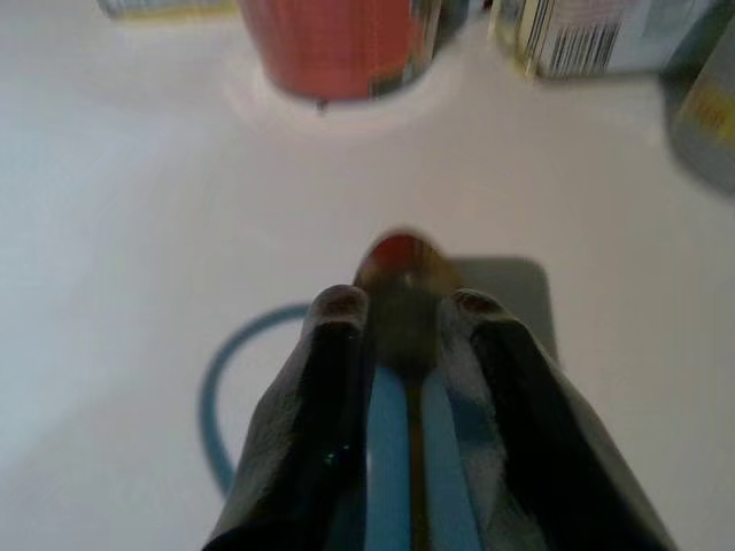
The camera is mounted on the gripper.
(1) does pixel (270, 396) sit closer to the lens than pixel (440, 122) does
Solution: Yes.
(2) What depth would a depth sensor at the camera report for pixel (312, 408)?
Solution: ~2.5 in.
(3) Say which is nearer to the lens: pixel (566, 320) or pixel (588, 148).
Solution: Pixel (566, 320).
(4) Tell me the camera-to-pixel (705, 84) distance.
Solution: ~7.0 in.
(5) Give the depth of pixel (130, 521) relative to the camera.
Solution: ~5.2 in.
